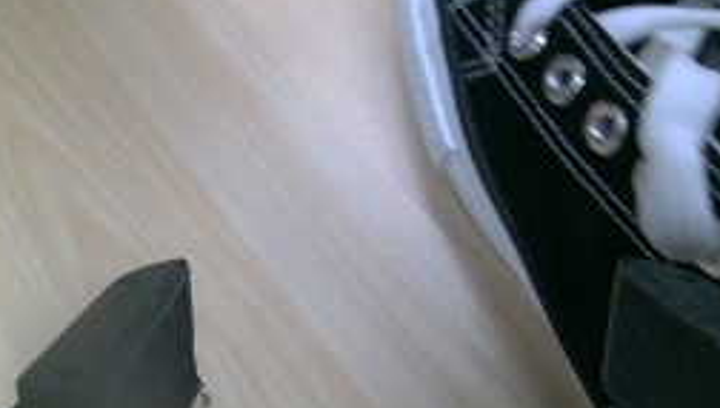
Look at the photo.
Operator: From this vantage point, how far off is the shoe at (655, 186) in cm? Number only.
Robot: 9.8
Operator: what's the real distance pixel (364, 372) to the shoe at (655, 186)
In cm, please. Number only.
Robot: 9.6
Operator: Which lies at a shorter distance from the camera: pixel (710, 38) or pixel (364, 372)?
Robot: pixel (710, 38)
